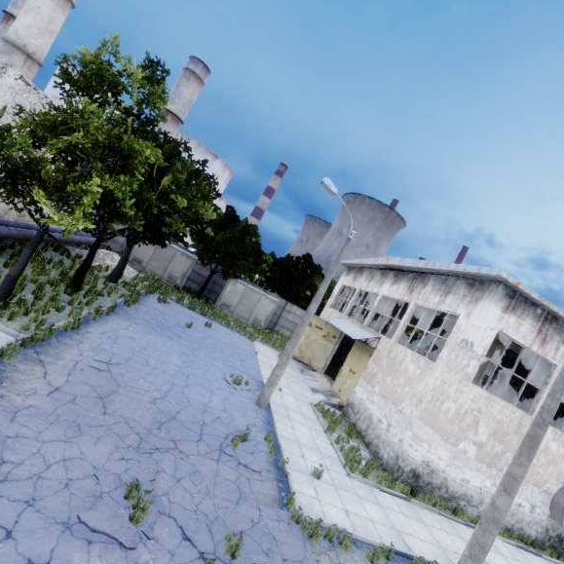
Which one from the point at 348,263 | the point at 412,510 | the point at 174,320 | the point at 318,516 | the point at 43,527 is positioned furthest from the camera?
the point at 348,263

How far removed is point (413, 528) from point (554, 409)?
6251 mm

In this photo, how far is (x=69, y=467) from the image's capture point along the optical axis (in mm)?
6508

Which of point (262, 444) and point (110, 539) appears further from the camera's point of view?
point (262, 444)

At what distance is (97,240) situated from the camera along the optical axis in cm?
1553

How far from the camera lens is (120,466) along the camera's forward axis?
7154 mm

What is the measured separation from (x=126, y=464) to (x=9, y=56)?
1408 inches

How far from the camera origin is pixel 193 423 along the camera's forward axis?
1018 centimetres

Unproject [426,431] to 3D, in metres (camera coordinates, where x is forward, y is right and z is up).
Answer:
(13.15, 6.15, -6.33)

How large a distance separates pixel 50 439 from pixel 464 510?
53.1 feet

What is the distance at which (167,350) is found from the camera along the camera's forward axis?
48.5ft

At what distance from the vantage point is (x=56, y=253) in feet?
67.7

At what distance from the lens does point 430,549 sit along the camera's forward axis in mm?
10067

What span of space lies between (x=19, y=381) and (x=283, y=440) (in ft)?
28.2

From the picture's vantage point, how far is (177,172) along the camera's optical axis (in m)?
15.2

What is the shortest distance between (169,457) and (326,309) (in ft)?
77.6

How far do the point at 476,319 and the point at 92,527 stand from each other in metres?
14.4

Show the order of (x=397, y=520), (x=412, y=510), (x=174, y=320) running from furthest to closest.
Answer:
(x=174, y=320), (x=412, y=510), (x=397, y=520)

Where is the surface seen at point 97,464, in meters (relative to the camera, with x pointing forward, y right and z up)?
(6.91, -3.95, -3.92)

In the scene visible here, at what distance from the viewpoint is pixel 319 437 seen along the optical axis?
14.1 metres

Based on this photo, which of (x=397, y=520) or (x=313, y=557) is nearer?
(x=313, y=557)

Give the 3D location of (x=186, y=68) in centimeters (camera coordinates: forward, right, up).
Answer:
(7303, -2220, 4995)

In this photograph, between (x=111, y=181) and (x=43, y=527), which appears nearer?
(x=43, y=527)
